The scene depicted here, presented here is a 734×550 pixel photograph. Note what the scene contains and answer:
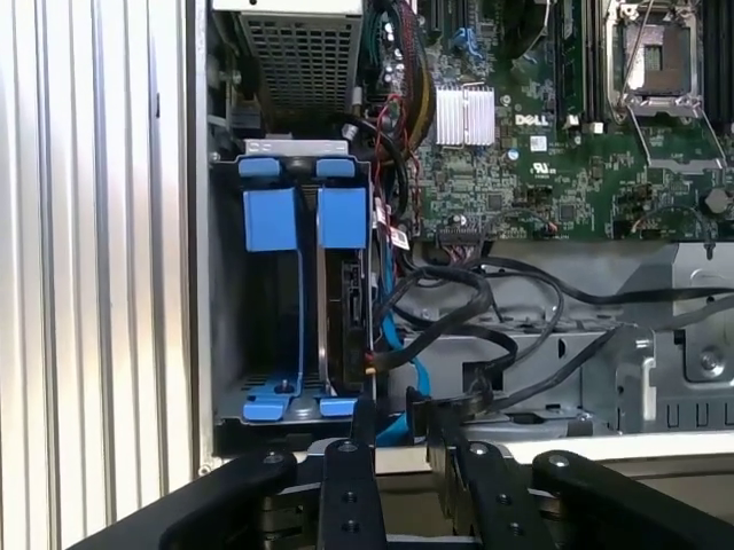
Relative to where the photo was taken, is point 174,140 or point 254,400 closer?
point 254,400

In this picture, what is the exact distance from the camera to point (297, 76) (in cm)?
24.5

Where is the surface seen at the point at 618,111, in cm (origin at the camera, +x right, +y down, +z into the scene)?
(19.8, -13.3, 35.3)

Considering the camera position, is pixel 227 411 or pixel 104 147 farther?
pixel 104 147

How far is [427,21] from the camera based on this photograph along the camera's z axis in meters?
0.338

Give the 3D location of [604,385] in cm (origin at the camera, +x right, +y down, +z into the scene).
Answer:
(12.9, 5.7, 24.4)

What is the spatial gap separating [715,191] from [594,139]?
10.7cm

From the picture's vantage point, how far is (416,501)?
0.187 metres

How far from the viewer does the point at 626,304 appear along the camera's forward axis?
306 mm

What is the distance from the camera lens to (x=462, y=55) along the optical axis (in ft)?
1.120

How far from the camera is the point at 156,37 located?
1.116 feet

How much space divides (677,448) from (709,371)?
0.106 meters

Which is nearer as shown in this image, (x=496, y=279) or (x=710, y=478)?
(x=710, y=478)

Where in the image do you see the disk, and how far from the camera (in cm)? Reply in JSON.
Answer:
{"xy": [346, 300], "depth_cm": 20.4}

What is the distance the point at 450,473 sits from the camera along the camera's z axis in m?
0.111

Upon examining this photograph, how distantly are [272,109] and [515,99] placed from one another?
0.187 metres

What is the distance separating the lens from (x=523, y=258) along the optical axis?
36.0 cm

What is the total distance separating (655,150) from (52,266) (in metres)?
0.471
